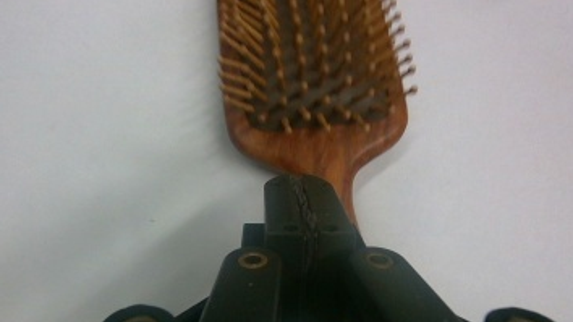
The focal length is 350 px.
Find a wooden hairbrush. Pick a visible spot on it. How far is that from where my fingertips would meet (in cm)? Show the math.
Where the fingertips would meet: at (292, 216), depth ≈ 11.4 cm
Wooden hairbrush: at (313, 72), depth ≈ 15.5 cm
Forward = object depth - fingertip depth = 15.5 - 11.4 = 4.1 cm
Right of the fingertips ≈ 1.3 cm
Down from the fingertips ≈ -6.1 cm
Total distance = √(forward² + right² + down²) = √(4.1² + 1.3² + (-6.1)²) = 7.5 cm
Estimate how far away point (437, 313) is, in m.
0.054
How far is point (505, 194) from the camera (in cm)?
16.3
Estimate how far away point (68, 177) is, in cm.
16.3
